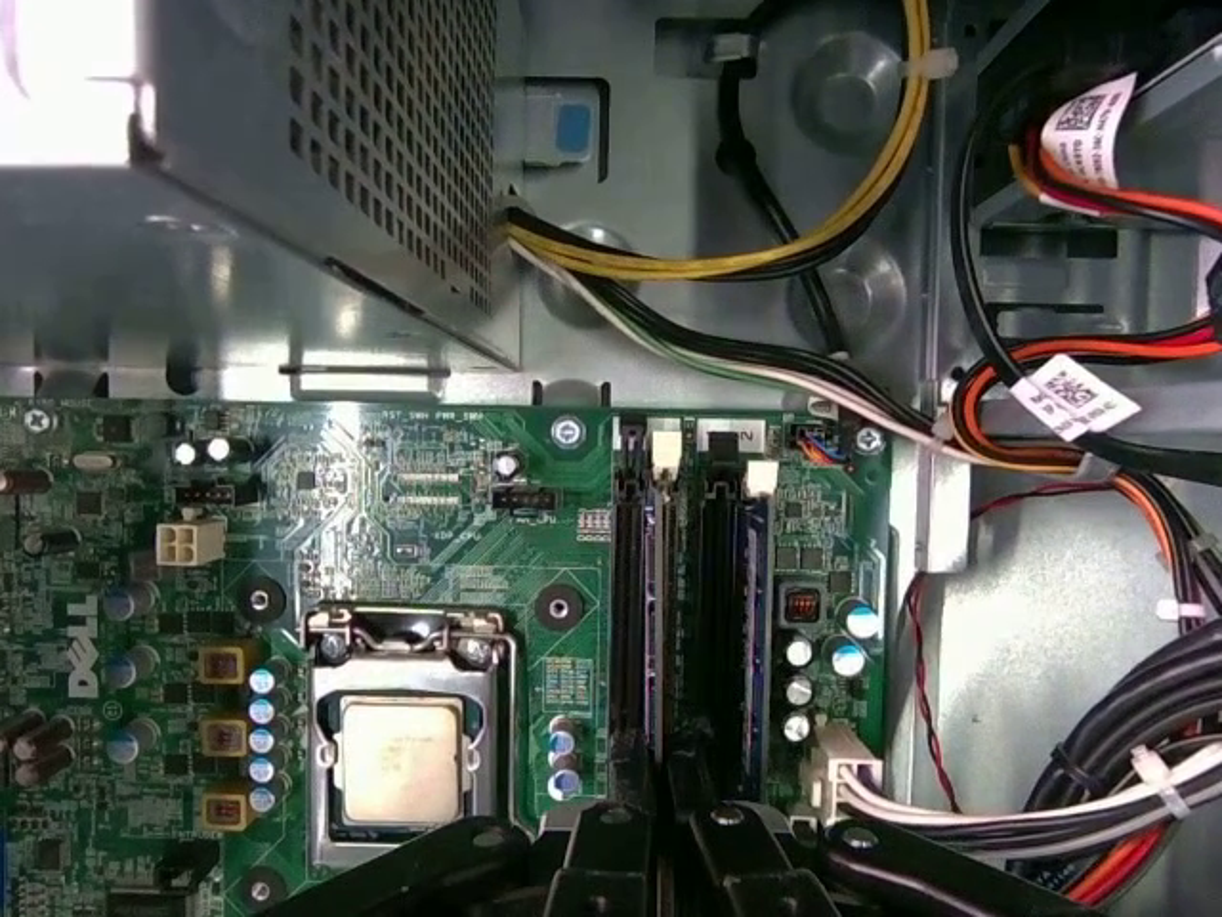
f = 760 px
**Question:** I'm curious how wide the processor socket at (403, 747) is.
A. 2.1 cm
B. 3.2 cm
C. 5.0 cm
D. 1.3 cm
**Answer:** B.

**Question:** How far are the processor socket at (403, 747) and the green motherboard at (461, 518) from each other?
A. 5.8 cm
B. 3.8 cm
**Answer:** A.

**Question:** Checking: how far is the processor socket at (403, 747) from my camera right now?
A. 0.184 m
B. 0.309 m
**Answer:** A.

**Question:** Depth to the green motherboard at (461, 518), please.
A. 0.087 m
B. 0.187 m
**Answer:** B.

